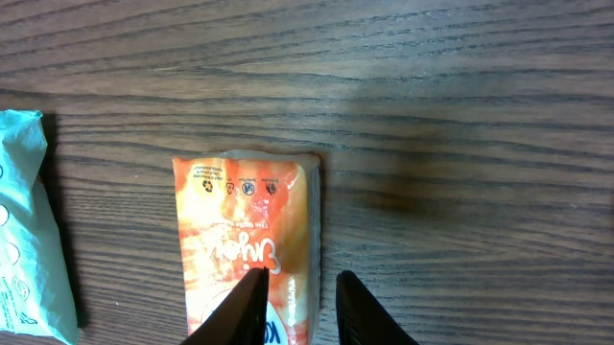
With the camera looking straight north, which compass direction, west or east, leads from the pale green packet @ (36, 302) toward the orange packet @ (246, 191)?
East

Project the centers of the pale green packet @ (36, 302) and the orange packet @ (246, 191) onto the image's horizontal axis. Which end of the resulting interval, right or left, comes from the orange packet @ (246, 191)?
Right

